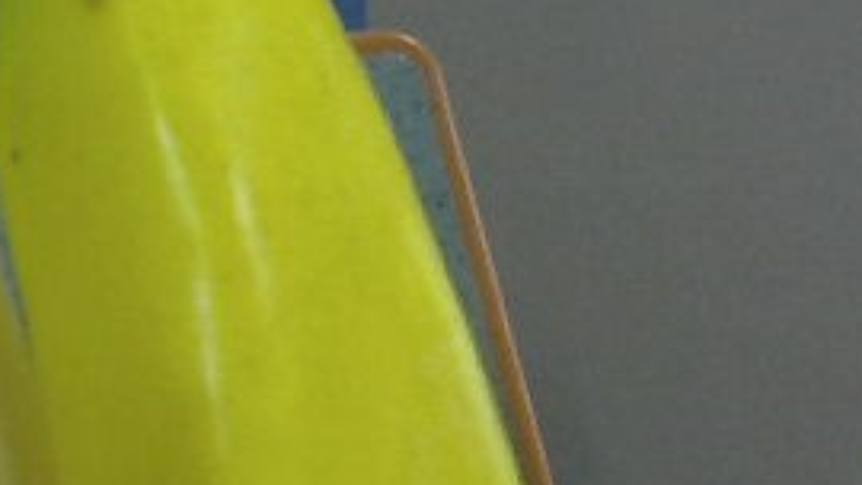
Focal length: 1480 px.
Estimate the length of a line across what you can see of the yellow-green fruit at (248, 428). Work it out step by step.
True span: about 3.7 cm
Edges: (61, 458), (490, 390)
Span in pixels = sqrt((490 - 61)^2 + (458 - 390)^2) = 434 px
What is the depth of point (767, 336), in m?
0.325
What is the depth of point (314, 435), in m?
0.117
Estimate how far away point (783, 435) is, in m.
0.324
